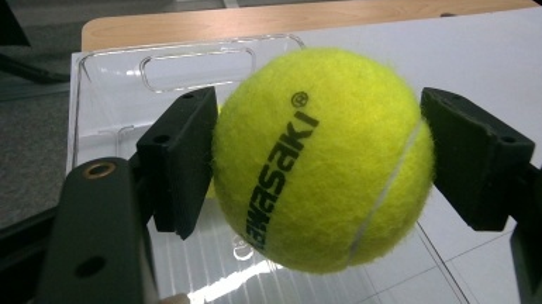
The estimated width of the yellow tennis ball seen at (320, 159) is 5.4 cm.
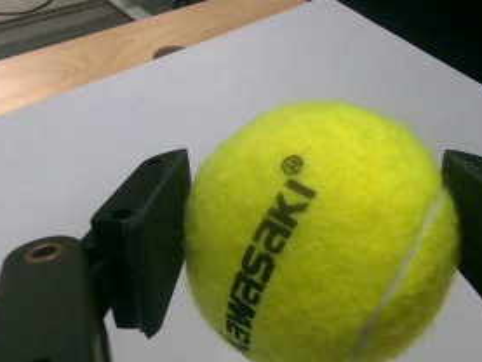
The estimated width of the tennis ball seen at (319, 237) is 5.5 cm.
